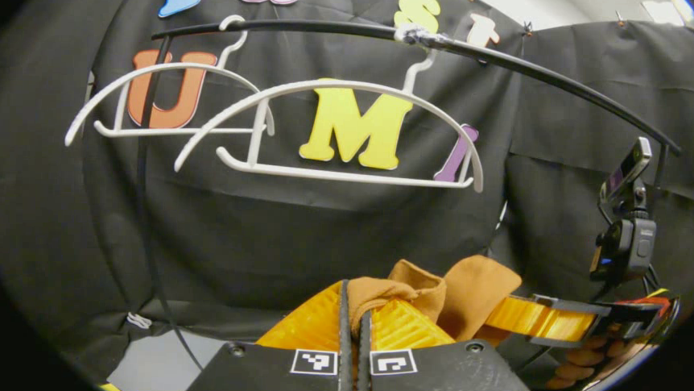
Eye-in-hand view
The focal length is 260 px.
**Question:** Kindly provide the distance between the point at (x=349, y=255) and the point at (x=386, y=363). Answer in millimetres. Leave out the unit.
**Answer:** 816

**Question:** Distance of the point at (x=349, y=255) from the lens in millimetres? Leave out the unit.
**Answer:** 864

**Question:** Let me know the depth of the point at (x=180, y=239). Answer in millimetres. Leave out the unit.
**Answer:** 712

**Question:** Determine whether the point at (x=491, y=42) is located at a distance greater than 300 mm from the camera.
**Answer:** yes

